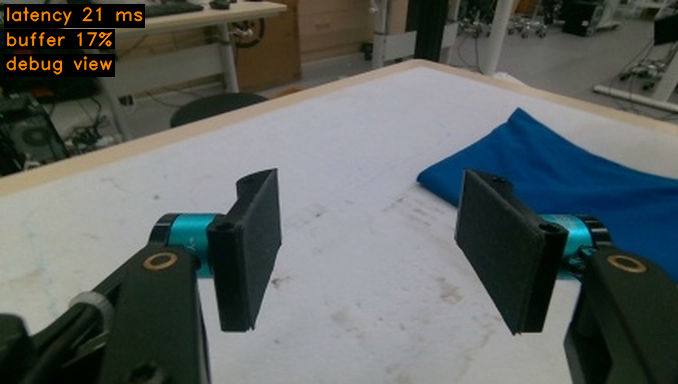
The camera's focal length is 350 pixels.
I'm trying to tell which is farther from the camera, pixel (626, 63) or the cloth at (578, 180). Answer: I think pixel (626, 63).
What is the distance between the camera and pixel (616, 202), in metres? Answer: It's about 0.308 metres away.
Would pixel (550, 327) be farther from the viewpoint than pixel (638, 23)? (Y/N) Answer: N
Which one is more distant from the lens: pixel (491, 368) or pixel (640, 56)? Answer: Farther: pixel (640, 56)
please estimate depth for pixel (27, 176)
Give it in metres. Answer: 0.339 metres from the camera.
